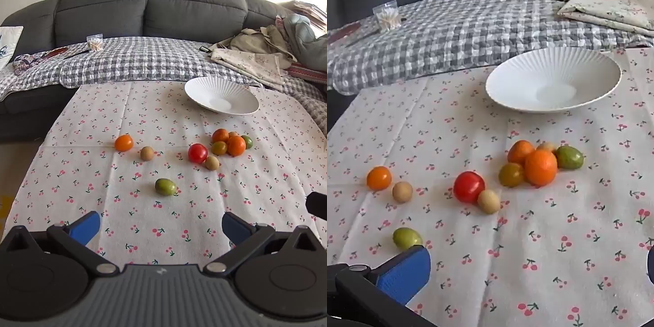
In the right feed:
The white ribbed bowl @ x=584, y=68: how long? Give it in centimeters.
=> Roughly 21.3cm.
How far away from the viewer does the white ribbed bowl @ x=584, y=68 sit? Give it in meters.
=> Roughly 0.550m.
